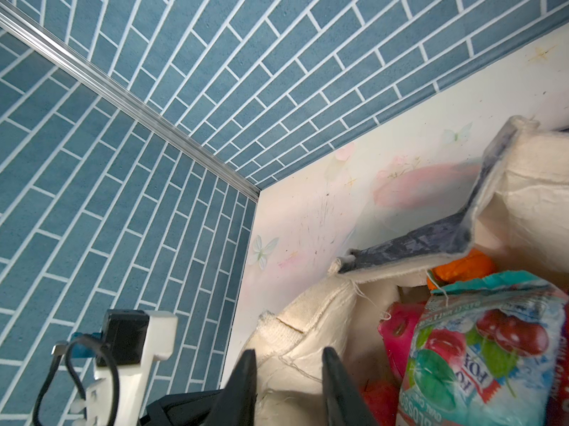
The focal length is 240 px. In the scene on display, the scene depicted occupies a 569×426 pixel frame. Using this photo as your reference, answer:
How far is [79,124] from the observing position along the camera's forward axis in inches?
20.71

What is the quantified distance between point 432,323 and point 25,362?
22.57 inches

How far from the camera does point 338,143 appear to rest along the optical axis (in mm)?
640

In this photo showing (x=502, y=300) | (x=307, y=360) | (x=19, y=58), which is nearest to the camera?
(x=502, y=300)

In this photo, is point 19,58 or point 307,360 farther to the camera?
point 19,58

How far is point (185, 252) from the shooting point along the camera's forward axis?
615 mm

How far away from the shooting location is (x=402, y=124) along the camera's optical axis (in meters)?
0.50

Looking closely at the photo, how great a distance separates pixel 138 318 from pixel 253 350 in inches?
4.55

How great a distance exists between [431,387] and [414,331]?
0.162 feet

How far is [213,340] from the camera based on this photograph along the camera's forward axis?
601mm

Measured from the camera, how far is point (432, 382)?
0.534 ft

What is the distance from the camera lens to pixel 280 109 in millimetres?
582

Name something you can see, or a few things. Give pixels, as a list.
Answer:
- pink dragon fruit [395,332]

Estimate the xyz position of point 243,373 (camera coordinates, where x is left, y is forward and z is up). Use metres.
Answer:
(0.013, 0.077, -0.049)

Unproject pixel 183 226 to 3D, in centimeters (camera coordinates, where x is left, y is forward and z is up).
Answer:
(26.4, 63.2, -3.5)

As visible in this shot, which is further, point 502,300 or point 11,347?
point 11,347

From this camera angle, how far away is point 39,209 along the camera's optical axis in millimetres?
437

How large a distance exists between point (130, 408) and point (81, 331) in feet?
1.29
